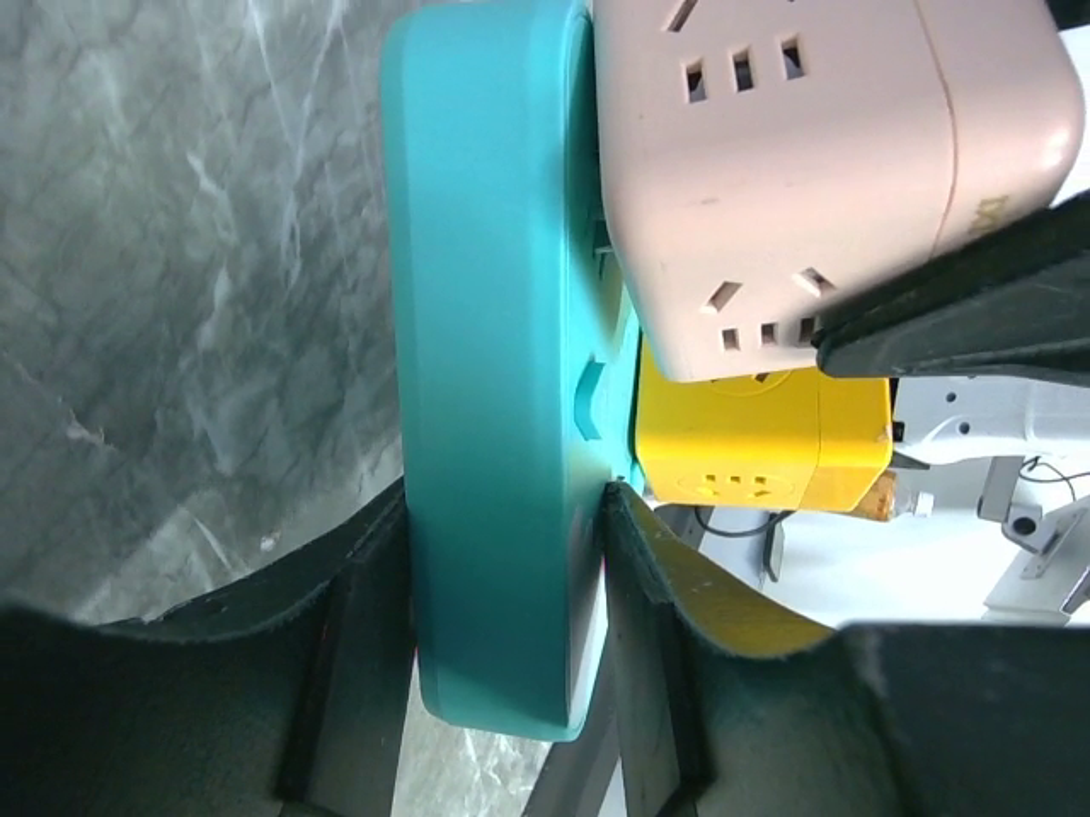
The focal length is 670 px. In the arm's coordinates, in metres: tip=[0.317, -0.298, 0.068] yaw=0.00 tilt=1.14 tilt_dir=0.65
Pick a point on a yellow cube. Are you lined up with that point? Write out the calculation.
Yellow cube: at (758, 443)
Going straight down, the gripper lands at: (516, 491)
Gap right in the picture ≈ 0.041 m
Gap up in the picture ≈ 0.007 m
Picture right, in the arm's axes = (cos(yaw), sin(yaw)) = (cos(0.00), sin(0.00)) = (1.000, 0.000)
Picture up, in the arm's axes = (-sin(yaw), cos(yaw)) = (0.000, 1.000)
Move = gap right * picture right + gap up * picture up = 0.041 * (1.000, 0.000) + 0.007 * (0.000, 1.000) = (0.041, 0.007) m
Goal = tip + move = (0.317, -0.298) + (0.041, 0.007) = (0.358, -0.291) m
Distance to move = sqrt(0.041^2 + 0.007^2) = 0.042 m
Lined up (within 0.02 m)? 0.042 >= 0.02, so no
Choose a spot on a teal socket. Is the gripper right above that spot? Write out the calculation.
Teal socket: at (494, 392)
Going straight down, the gripper lands at: (516, 491)
Gap right in the picture ≈ -0.031 m
Gap up in the picture ≈ 0.033 m
Picture right, in the arm's axes = (cos(yaw), sin(yaw)) = (cos(0.00), sin(0.00)) = (1.000, 0.000)
Picture up, in the arm's axes = (-sin(yaw), cos(yaw)) = (0.000, 1.000)
Move = gap right * picture right + gap up * picture up = -0.031 * (1.000, 0.000) + 0.033 * (0.000, 1.000) = (-0.031, 0.033) m
Goal = tip + move = (0.317, -0.298) + (-0.031, 0.033) = (0.286, -0.265) m
Distance to move = sqrt((-0.031)^2 + 0.033^2) = 0.045 m
Lined up (within 0.02 m)? 0.045 >= 0.02, so no
